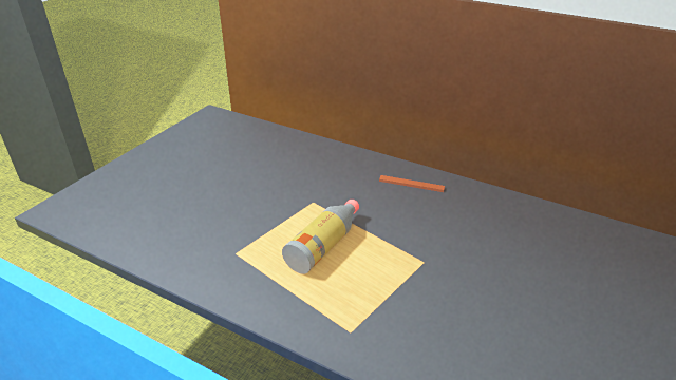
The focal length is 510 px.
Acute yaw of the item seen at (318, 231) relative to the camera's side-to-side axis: 57°
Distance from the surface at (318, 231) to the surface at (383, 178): 32.5 cm
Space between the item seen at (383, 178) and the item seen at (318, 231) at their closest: 16.2 cm
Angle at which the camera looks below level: 35°
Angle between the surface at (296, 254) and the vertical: 1°
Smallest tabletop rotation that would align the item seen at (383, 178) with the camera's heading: 74°
